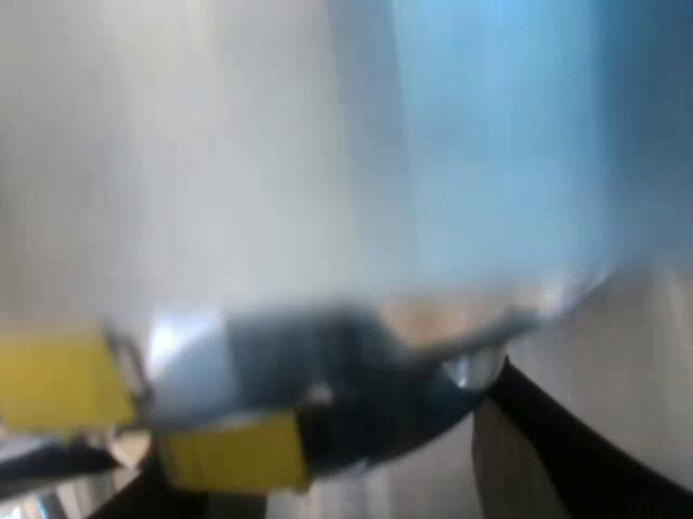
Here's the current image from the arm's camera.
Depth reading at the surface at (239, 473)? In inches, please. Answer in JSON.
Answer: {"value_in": 3}
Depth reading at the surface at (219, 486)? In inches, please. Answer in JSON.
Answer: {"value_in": 3}
